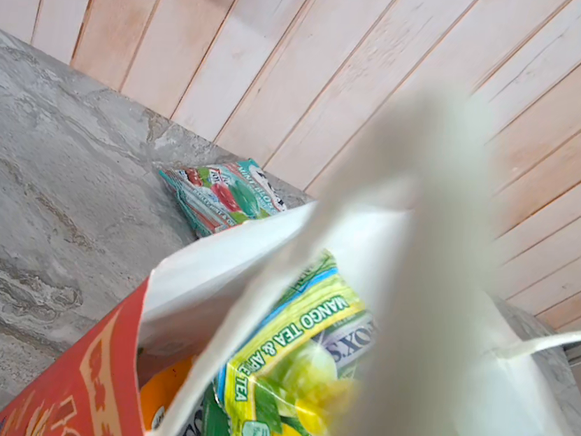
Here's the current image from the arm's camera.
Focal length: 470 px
* **the spot at pixel column 34, row 78 camera distance:** 500 millimeters.
* **the spot at pixel column 221, row 124 camera distance:** 623 millimeters.
* **the spot at pixel column 10, row 17 camera distance:** 505 millimeters.
* **the spot at pixel column 482, row 138 camera distance:** 648 millimeters.
* **the spot at pixel column 373, row 51 camera distance:** 587 millimeters.
